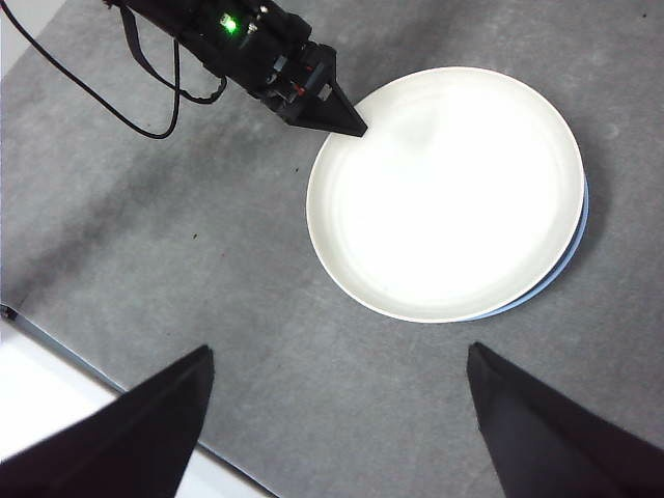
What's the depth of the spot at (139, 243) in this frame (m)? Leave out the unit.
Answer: 0.488
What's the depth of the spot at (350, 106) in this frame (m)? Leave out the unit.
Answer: 0.387
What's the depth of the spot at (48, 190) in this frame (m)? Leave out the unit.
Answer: 0.570
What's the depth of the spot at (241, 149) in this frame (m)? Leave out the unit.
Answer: 0.495
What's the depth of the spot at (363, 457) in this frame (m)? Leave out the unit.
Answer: 0.337
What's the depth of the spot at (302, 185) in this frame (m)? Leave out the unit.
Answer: 0.451
